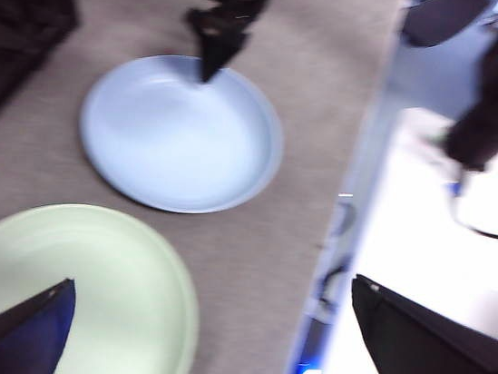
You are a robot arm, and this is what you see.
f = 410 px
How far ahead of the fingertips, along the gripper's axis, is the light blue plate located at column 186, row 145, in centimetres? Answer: 32.4
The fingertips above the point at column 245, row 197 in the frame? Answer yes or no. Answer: no
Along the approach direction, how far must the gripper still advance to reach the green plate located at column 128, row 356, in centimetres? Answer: 16.0
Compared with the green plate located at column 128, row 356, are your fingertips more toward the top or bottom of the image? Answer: top
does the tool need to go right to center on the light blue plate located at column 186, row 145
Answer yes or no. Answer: no
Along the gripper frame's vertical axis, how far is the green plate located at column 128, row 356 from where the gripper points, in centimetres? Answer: down by 16.1
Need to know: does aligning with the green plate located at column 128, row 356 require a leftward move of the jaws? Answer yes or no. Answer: yes
